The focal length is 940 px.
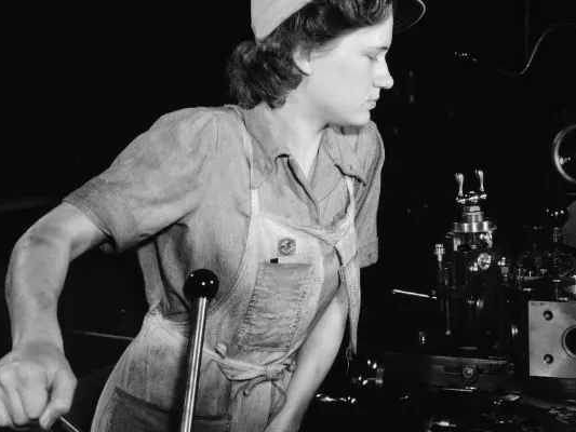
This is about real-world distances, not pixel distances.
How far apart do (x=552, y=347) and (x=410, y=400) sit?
43 cm

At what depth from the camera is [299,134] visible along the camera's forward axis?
6.63 ft

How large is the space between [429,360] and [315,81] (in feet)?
3.13

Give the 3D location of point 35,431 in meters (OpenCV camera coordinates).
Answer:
(-0.87, 0.75, 3.30)

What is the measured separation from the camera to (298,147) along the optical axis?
203 centimetres

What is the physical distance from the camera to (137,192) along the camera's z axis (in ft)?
5.66

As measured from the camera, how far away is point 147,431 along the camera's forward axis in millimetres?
1941

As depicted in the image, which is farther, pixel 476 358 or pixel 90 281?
pixel 90 281

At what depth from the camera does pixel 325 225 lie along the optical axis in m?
2.05

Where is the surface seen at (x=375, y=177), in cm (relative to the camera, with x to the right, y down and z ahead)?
(21, -9, 228)

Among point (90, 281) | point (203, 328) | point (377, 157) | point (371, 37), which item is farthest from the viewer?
point (90, 281)

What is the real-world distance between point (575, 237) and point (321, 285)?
1.22 metres

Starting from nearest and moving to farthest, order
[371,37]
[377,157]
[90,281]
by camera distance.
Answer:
[371,37] < [377,157] < [90,281]

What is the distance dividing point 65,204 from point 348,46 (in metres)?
0.66

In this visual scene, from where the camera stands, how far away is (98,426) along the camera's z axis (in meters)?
1.95

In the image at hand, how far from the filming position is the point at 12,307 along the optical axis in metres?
1.45

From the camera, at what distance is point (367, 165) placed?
7.37ft

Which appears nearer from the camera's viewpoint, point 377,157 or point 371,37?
point 371,37

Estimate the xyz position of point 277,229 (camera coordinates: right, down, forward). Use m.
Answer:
(-0.02, 0.03, 1.94)

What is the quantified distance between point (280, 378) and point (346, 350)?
0.30 metres

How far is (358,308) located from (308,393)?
0.80ft

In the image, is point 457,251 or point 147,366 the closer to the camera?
point 147,366

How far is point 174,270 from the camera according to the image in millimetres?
1899
